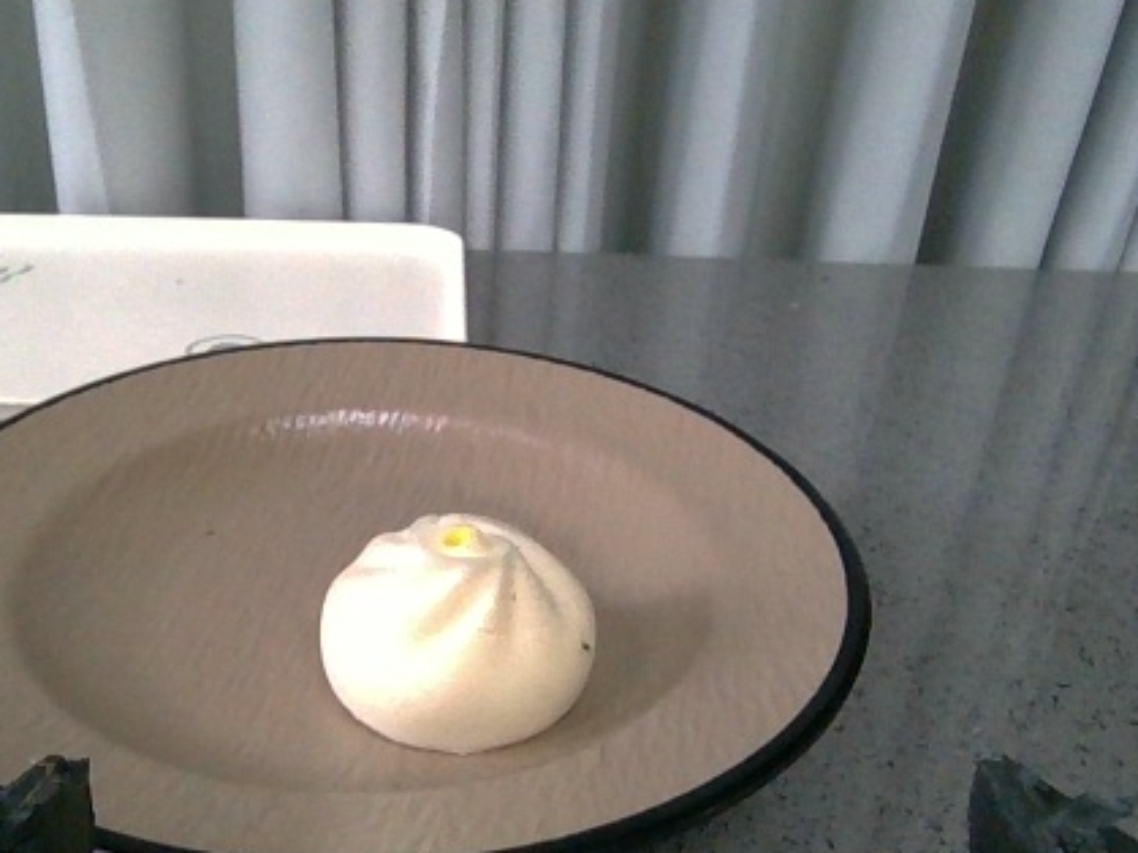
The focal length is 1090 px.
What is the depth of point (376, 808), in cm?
18.1
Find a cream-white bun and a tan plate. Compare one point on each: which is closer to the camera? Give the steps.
Cream-white bun: pixel (460, 637), depth ≈ 20.7 cm
Tan plate: pixel (96, 563), depth ≈ 26.9 cm
Depths: 20.7 < 26.9
Answer: cream-white bun
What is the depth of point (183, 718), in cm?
23.3
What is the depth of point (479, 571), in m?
0.21
